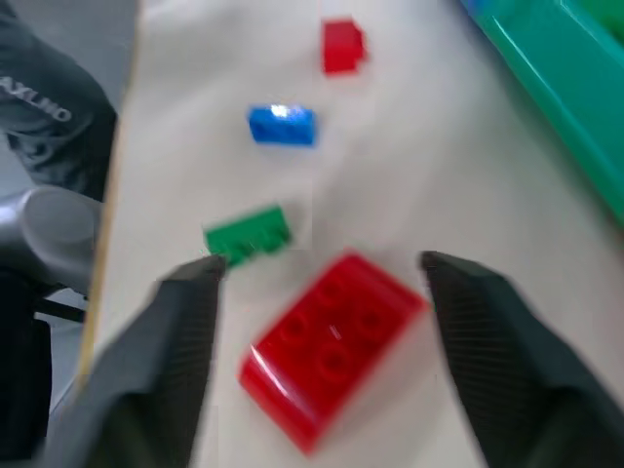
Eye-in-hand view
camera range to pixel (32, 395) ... 11.3 in
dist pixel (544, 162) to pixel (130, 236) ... 7.4 in
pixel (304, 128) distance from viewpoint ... 7.2 in
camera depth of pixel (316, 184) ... 7.1 in
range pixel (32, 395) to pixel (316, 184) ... 10.9 in
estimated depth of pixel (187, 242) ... 6.8 in
